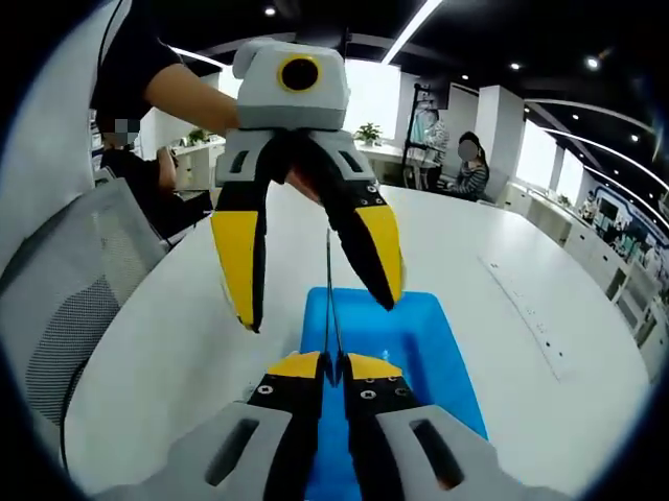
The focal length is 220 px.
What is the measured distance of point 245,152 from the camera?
0.11 m

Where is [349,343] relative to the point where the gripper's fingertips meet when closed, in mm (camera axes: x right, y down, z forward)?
(10, 24, 75)

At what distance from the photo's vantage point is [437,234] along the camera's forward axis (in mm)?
444

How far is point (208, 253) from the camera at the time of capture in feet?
1.02

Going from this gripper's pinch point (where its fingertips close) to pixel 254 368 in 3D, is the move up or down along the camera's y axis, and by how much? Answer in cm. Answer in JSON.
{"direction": "down", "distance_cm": 4.0}

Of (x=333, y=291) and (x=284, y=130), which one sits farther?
(x=333, y=291)

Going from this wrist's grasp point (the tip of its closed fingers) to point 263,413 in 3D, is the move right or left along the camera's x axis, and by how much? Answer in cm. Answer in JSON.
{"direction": "left", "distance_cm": 2.6}

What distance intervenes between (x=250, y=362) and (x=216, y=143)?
12.596 ft

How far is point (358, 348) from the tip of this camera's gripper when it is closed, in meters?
0.08

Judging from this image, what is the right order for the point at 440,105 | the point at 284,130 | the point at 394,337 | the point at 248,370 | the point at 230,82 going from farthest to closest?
the point at 230,82, the point at 440,105, the point at 394,337, the point at 248,370, the point at 284,130

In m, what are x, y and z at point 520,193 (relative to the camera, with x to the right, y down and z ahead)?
(2.580, -0.857, 2.196)

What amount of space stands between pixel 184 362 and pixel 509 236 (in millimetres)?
767

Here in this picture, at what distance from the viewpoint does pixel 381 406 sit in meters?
0.06

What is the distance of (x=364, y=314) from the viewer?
0.664 ft

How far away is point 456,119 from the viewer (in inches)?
133.63

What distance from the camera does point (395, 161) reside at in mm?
2008

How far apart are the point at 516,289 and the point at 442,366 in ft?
0.91

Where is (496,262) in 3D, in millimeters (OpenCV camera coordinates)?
(328, 16, 365)

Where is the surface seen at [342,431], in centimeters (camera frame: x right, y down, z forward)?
(0.5, 13.3, 12.6)

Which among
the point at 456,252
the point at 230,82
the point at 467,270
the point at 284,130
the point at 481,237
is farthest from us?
the point at 230,82

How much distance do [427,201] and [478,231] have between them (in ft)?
0.68

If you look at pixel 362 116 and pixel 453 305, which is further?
pixel 362 116

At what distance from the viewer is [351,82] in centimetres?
329.4

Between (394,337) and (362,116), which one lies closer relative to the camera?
(394,337)

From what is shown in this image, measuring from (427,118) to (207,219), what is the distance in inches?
75.09

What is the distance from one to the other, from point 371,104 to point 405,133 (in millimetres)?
873

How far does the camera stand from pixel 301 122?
131mm
